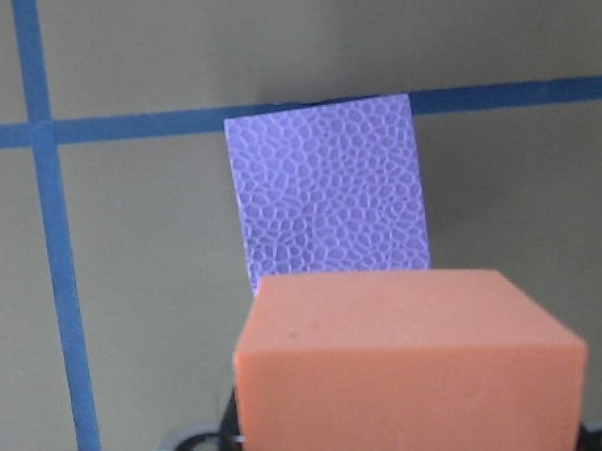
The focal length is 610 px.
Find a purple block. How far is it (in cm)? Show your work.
Position in the image: (324, 175)
Opposite edges: (239, 206), (419, 180)
Size in the image = √((419 - 239)² + (206 - 180)²) = 182 px
True size ≈ 5.7 cm
Depth = focal length × true size / size in the image = 610 × 5.7 / 182 = 19.1 cm
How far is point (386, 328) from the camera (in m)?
0.121
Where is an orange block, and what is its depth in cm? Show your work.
Position in the image: (411, 397)
Opposite edges: (239, 411), (579, 411)
Size in the image = 579 - 239 = 340 px
True size ≈ 6.1 cm
Depth = focal length × true size / size in the image = 610 × 6.1 / 340 = 10.9 cm
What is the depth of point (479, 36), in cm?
24.8
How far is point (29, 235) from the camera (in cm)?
26.0
